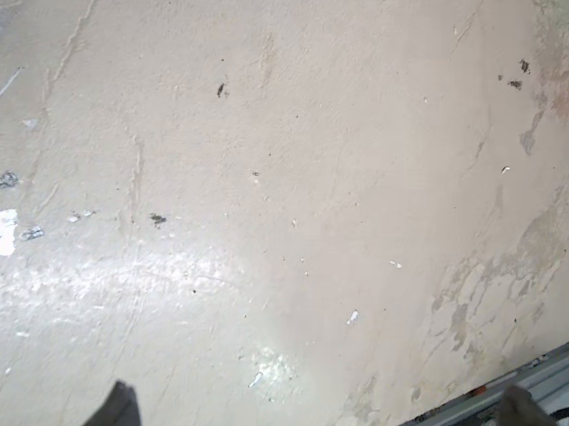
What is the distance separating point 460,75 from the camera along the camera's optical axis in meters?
0.323

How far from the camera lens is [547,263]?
517 millimetres

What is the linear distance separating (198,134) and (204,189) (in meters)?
0.027

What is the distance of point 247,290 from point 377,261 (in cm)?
10.8

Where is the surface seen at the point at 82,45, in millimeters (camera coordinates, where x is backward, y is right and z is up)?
(-180, -80, 63)

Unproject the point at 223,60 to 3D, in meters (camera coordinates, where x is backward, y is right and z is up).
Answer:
(-0.214, -0.029, 0.070)

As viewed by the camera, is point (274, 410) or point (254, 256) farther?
point (274, 410)

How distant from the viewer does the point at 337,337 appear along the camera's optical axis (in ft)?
1.077

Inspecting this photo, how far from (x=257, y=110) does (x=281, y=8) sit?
50 millimetres

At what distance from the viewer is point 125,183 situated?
20.8 centimetres

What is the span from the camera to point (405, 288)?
36.0 centimetres

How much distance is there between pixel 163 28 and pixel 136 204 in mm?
75

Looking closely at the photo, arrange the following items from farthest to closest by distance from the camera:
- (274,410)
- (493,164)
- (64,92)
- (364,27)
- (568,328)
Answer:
(568,328)
(493,164)
(274,410)
(364,27)
(64,92)

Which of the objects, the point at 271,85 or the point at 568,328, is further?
the point at 568,328

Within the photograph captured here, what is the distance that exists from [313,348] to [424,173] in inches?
5.54

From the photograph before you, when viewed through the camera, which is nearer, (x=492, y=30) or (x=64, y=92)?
(x=64, y=92)

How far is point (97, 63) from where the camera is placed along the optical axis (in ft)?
0.607

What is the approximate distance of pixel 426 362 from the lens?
41.1 centimetres

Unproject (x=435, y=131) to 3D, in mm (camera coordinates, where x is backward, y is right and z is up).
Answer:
(-324, 112, 58)

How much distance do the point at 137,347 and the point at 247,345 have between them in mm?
66

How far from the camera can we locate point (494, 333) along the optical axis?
1.584ft

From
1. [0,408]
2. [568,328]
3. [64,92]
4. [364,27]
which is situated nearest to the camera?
[64,92]

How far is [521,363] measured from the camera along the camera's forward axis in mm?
551
